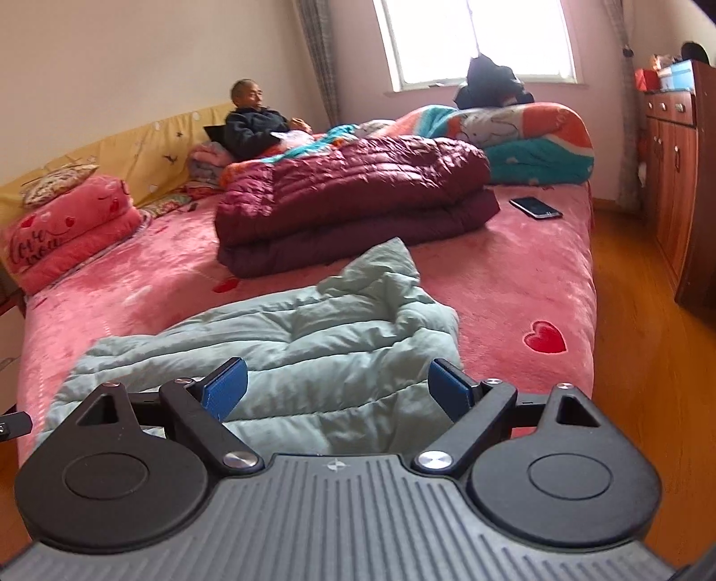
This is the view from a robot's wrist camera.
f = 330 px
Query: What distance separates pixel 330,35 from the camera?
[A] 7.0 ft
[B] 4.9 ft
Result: [A]
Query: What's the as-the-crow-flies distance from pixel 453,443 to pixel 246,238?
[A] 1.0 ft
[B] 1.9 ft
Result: [B]
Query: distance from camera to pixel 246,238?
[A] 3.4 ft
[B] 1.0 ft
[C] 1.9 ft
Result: [C]
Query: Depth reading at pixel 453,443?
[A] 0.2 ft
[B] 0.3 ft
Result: [A]
